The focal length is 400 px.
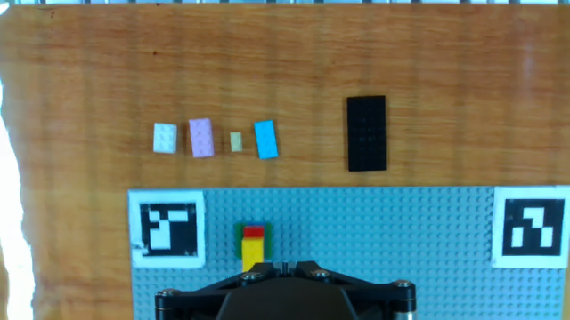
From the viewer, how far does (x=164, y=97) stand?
0.349 metres

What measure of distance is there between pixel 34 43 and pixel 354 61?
27.7 centimetres

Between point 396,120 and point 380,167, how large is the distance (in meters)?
0.042

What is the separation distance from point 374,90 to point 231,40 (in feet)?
0.422

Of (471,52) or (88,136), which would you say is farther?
(88,136)

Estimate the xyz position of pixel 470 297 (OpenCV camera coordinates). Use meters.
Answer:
(0.160, 0.116, 0.354)

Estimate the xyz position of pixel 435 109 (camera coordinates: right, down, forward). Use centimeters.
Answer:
(12.4, -4.7, 34.0)

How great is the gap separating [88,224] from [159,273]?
3.06 inches

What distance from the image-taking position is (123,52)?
347 millimetres

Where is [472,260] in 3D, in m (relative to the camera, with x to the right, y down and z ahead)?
(0.160, 0.082, 0.352)

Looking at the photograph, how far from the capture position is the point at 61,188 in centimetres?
36.1

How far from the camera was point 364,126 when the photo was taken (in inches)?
13.41

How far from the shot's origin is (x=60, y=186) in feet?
1.184

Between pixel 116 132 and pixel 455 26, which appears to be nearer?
pixel 455 26

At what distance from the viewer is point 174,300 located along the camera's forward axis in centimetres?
12.3

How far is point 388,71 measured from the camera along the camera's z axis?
33.8 cm

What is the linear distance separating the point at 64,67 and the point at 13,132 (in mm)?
75

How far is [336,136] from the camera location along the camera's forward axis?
1.135ft

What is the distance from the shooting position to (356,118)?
341mm

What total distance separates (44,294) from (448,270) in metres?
0.367
